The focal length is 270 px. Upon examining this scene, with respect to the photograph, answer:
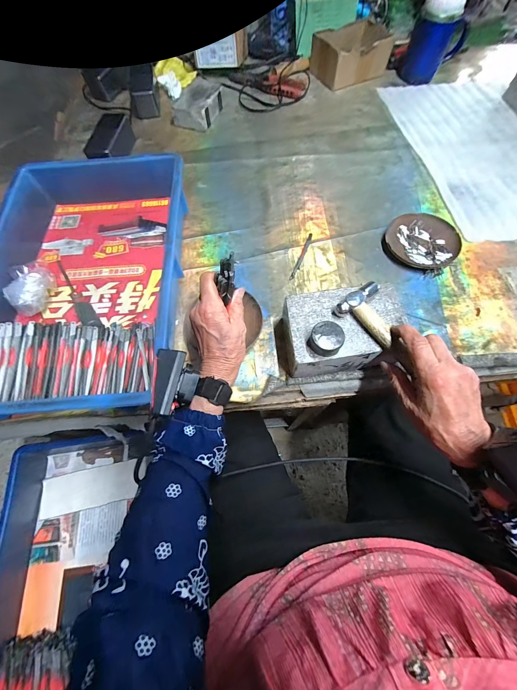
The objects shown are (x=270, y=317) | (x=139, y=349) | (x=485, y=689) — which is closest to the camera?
(x=485, y=689)

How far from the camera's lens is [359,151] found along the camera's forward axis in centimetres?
56.3

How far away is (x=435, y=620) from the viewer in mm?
189

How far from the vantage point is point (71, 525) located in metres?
0.500

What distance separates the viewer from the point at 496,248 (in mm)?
452

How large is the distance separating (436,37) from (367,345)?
774 mm

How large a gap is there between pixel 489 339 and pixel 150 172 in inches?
24.30

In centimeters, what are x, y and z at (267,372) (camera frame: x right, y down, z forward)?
(1.3, 3.8, 37.3)

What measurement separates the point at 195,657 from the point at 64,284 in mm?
495

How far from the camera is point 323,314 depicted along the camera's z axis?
1.114 feet

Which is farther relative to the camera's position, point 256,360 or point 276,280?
point 276,280

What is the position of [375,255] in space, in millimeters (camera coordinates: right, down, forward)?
(199, -152, 451)

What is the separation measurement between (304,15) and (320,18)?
40 mm

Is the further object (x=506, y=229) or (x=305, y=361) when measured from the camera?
(x=506, y=229)

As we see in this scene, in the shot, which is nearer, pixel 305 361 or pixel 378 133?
pixel 305 361

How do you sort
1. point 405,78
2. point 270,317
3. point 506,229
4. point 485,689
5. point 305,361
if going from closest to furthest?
1. point 485,689
2. point 305,361
3. point 270,317
4. point 506,229
5. point 405,78

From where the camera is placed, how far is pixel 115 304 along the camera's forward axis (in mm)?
424

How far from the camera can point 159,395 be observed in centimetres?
25.7

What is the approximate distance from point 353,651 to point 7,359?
45.1cm

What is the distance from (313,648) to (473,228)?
1.974ft

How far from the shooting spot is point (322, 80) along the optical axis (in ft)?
2.176

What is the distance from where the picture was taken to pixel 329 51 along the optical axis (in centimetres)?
60.9

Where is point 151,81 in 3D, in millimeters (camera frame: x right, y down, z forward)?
(-252, -618, 623)
